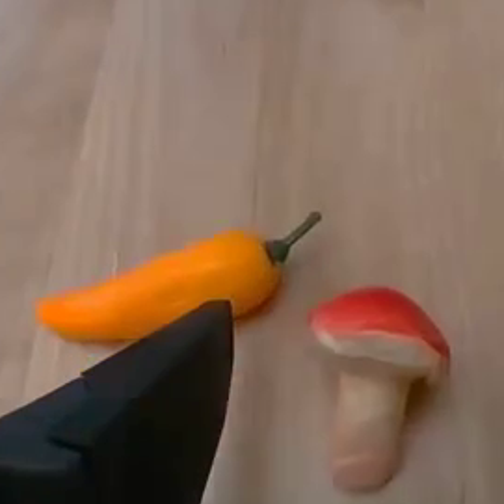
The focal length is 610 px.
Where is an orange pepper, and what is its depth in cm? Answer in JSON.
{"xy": [227, 266], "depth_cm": 12.0}
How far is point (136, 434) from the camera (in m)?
0.066
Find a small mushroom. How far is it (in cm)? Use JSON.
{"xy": [380, 337], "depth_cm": 10.1}
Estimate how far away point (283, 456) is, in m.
0.113
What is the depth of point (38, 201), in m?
0.147
